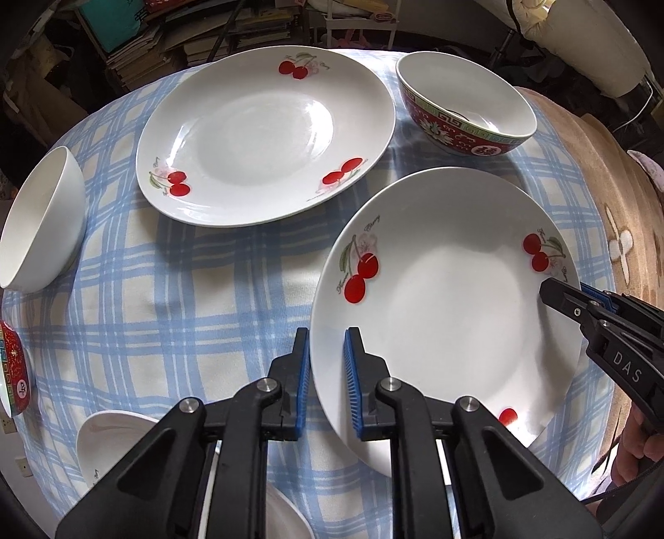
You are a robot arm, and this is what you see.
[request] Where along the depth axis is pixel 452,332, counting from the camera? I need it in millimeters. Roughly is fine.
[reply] About 137 mm.
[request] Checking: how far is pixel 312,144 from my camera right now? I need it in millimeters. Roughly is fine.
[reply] I'd say 164 mm.
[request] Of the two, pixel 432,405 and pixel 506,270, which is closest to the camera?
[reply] It looks like pixel 432,405 is nearer.
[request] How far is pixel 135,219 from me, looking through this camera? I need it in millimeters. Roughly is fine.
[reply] It's roughly 142 mm from the lens.
